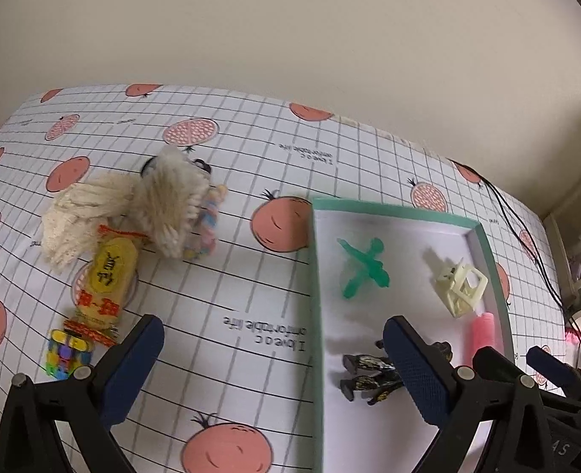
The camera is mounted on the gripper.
1. the depth at the green-rimmed white tray at (399, 212)?
[A] 0.387 metres
[B] 0.171 metres
[C] 0.257 metres
C
2. Find the depth of the pink ribbed roller at (483, 328).
[A] 0.053 metres
[B] 0.083 metres
[C] 0.204 metres
[D] 0.130 metres
C
3. Please determine how far apart the pink ribbed roller at (483, 328) and the green-rimmed white tray at (399, 212) are.
[A] 0.157 metres
[B] 0.071 metres
[C] 0.106 metres
A
4. Report the point-to-point distance between the small multicoloured block at (65, 353) and the yellow snack packet at (107, 280).
[A] 0.071 metres
[B] 0.015 metres
[C] 0.032 metres
[D] 0.154 metres
A
5. How far would I have to move to get from pixel (364, 362) to pixel (128, 202) in a straight line?
[A] 0.126 metres
[B] 0.243 metres
B
